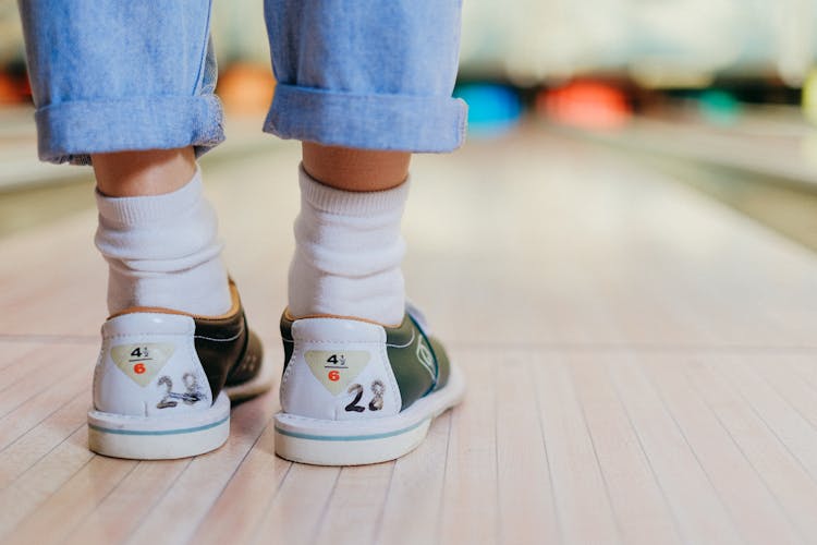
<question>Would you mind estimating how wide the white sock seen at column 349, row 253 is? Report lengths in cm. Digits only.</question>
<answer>6.7</answer>
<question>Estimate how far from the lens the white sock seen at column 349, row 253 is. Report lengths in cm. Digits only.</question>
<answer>80.6</answer>
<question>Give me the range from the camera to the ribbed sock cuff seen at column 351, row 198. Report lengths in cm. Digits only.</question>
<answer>79.9</answer>
